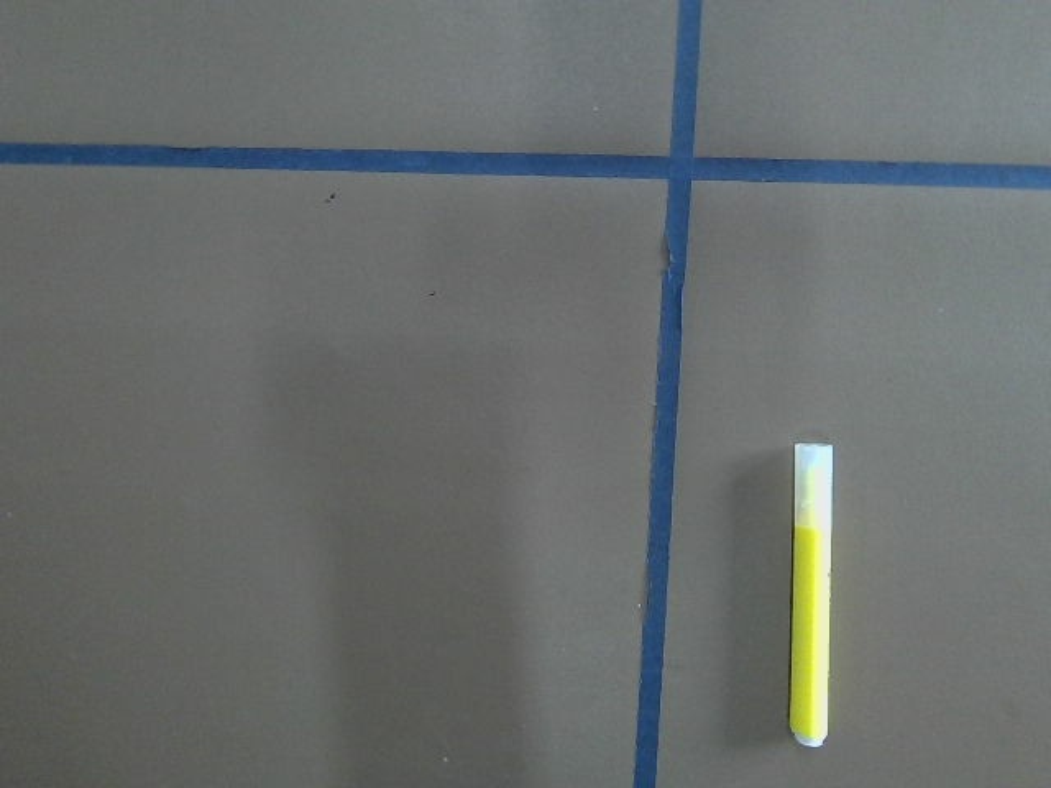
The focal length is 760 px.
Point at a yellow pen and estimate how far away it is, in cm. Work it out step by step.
Location: (810, 596)
Edge pixels: (808, 746), (814, 444)
Apparent span = sqrt((814 - 808)^2 + (746 - 444)^2) = 302 px
Real span: about 13.3 cm
Depth = focal length * real span / apparent span = 760 * 13.3 / 302 = 33.5 cm
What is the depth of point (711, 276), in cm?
33.9
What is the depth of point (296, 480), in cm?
35.8
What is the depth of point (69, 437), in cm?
36.6
